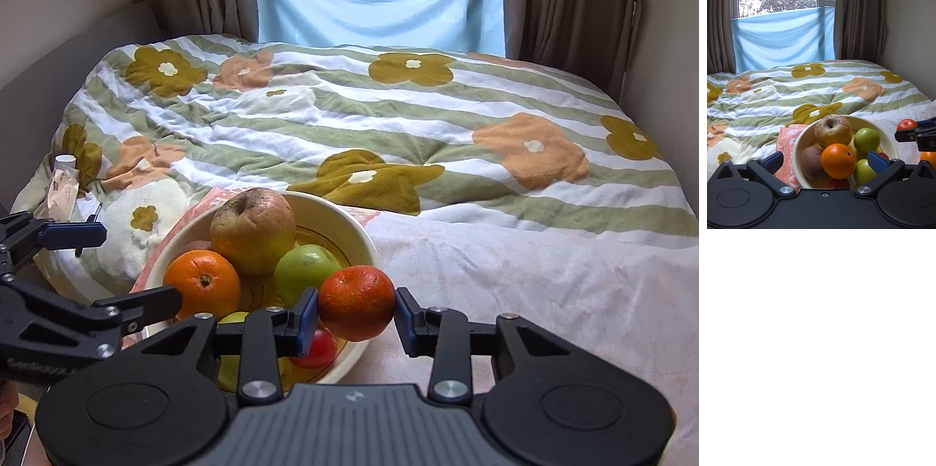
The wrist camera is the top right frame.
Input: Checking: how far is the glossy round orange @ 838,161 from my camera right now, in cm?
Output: Roughly 17.4cm from the viewpoint.
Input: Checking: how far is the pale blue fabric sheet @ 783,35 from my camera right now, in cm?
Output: Roughly 116.5cm from the viewpoint.
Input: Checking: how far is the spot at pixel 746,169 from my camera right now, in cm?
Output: Roughly 8.5cm from the viewpoint.
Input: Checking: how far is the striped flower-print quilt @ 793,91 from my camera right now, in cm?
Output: Roughly 80.0cm from the viewpoint.
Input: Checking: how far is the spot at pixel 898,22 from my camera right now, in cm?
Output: Roughly 88.0cm from the viewpoint.
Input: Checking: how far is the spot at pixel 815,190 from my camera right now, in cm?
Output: Roughly 6.1cm from the viewpoint.
